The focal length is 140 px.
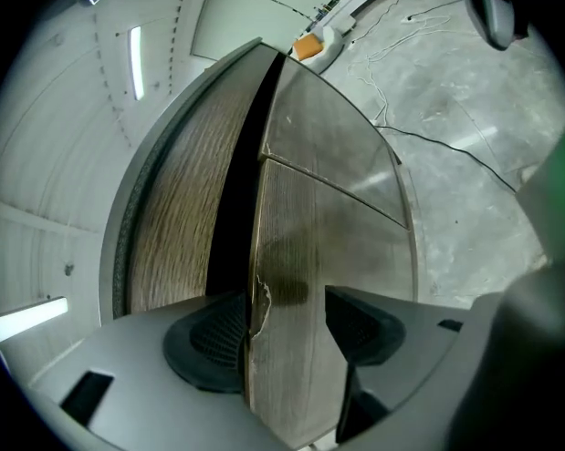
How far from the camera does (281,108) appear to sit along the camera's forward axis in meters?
0.150

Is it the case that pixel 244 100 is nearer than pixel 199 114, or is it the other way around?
pixel 199 114

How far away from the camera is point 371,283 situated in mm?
167

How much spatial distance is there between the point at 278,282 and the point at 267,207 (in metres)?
0.061

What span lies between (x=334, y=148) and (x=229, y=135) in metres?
0.159

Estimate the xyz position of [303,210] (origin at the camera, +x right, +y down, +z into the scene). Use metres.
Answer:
(0.020, -0.015, 0.131)

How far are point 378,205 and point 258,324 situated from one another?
0.270 metres

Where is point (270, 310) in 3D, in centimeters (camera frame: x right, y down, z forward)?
(-0.9, 6.4, 9.6)

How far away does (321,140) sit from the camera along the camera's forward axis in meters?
0.176

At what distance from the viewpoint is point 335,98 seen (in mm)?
260

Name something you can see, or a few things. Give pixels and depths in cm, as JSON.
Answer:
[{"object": "grey-brown wood-grain cabinet door", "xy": [321, 236], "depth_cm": 13.6}]

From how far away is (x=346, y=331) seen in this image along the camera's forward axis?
65 millimetres

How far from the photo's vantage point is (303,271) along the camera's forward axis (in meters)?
0.117

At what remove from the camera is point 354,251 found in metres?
0.160

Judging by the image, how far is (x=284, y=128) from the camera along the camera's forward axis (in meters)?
0.144

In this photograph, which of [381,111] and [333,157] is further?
[381,111]

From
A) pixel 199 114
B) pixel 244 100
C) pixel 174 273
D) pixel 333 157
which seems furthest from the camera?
pixel 333 157

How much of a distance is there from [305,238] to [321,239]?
2.1 centimetres
